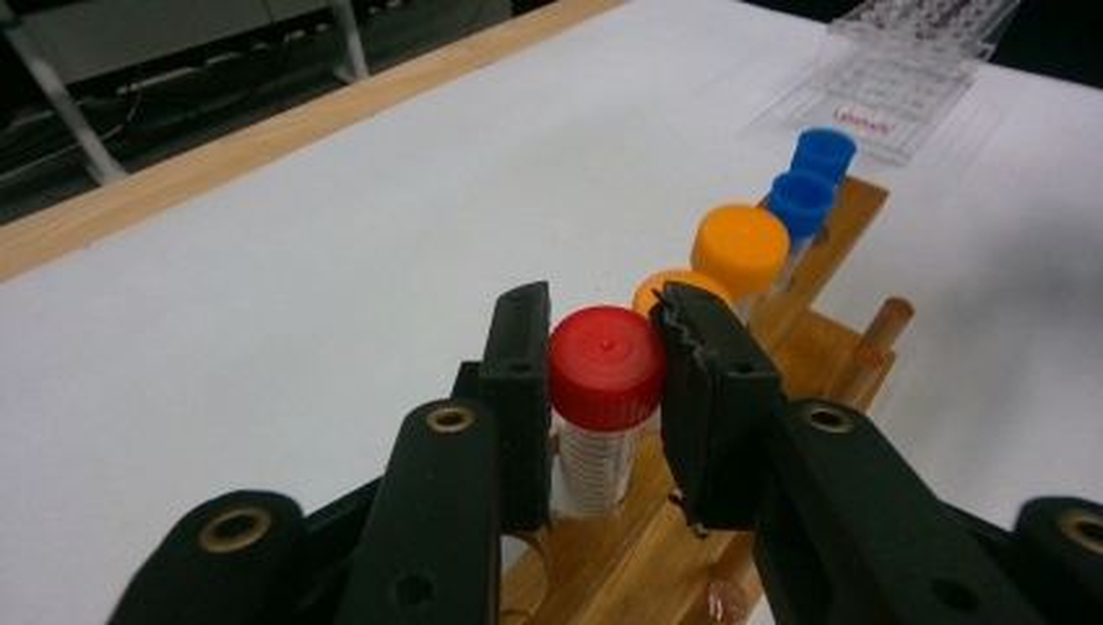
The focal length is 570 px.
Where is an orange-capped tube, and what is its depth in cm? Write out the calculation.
Pixel: (740, 243)
Edges: (701, 226), (773, 278)
Span in the image = sqrt((773 - 701)^2 + (278 - 226)^2) = 89 px
Real span ≈ 2.0 cm
Depth = focal length * real span / span in the image = 570 * 2.0 / 89 = 12.8 cm
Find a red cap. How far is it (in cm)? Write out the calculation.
Pixel: (607, 358)
Edges: (607, 308), (607, 430)
Span in the image = 430 - 308 = 122 px
Real span ≈ 1.9 cm
Depth = focal length * real span / span in the image = 570 * 1.9 / 122 = 8.9 cm
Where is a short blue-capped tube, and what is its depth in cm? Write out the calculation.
Pixel: (825, 152)
Edges: (797, 143), (848, 162)
Span in the image = sqrt((848 - 797)^2 + (162 - 143)^2) = 54 px
Real span ≈ 1.5 cm
Depth = focal length * real span / span in the image = 570 * 1.5 / 54 = 15.8 cm
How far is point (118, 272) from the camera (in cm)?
30.8
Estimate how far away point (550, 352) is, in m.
0.085
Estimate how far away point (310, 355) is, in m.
0.267
